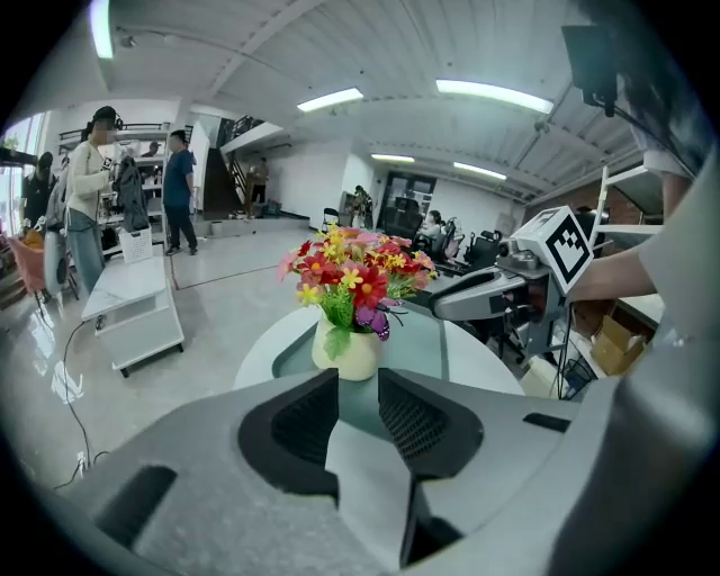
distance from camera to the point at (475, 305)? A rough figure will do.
Maybe 15 centimeters.
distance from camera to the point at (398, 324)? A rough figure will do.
Maybe 38 centimeters.
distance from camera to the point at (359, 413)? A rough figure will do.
Maybe 18 centimeters.
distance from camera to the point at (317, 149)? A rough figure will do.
Maybe 391 centimeters.
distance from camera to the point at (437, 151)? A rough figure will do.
Maybe 333 centimeters.
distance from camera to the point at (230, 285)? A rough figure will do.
Maybe 152 centimeters.
